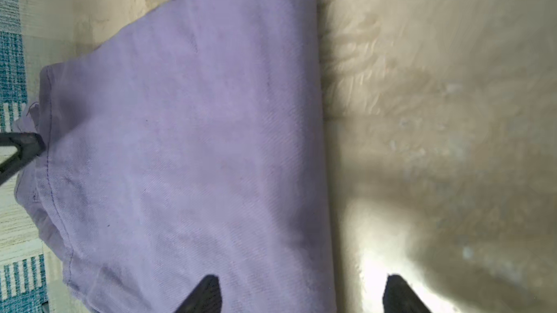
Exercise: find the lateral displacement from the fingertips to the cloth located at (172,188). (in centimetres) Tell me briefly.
Should be 8.2 cm left.

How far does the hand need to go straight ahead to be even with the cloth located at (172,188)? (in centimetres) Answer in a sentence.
I'd say 7.7 cm.

